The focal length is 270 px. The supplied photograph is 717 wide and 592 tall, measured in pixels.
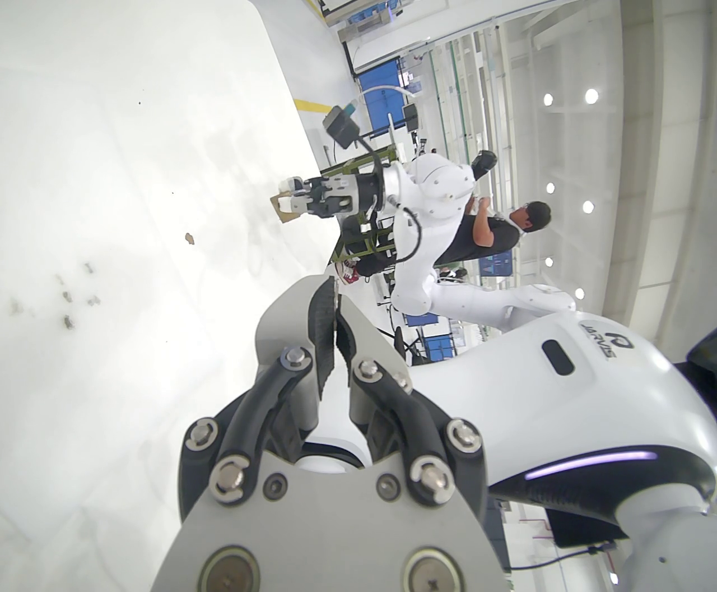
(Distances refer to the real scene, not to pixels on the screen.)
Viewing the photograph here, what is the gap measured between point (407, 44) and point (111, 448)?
620.9 centimetres

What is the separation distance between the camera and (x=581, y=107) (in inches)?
140.43

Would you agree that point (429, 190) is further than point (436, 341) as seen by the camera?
No

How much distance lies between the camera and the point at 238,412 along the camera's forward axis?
2.95 inches

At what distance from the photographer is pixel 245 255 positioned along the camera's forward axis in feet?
1.31

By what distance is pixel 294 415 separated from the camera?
0.09m

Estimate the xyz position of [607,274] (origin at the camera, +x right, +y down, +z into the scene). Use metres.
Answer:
(4.324, -0.394, 4.061)

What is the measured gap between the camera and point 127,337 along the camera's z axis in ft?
0.73

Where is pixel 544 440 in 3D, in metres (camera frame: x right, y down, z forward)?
(0.257, 0.176, 0.318)

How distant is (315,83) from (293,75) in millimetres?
674

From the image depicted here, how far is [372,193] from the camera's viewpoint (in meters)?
0.40

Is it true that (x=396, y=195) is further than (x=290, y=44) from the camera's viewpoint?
No

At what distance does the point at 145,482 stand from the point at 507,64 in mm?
6370

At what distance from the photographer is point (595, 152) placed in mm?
3593

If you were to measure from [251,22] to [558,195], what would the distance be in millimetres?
5791

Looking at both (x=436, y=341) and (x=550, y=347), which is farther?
(x=436, y=341)

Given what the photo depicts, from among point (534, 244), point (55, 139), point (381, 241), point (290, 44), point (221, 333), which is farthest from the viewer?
point (534, 244)

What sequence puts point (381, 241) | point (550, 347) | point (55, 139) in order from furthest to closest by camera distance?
1. point (381, 241)
2. point (550, 347)
3. point (55, 139)

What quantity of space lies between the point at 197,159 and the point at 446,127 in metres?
6.12

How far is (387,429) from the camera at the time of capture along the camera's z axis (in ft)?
0.26

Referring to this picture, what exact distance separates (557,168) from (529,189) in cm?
63.8

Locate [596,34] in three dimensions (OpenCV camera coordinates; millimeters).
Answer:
(3345, -3423, 2942)

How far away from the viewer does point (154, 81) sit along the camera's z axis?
0.949ft
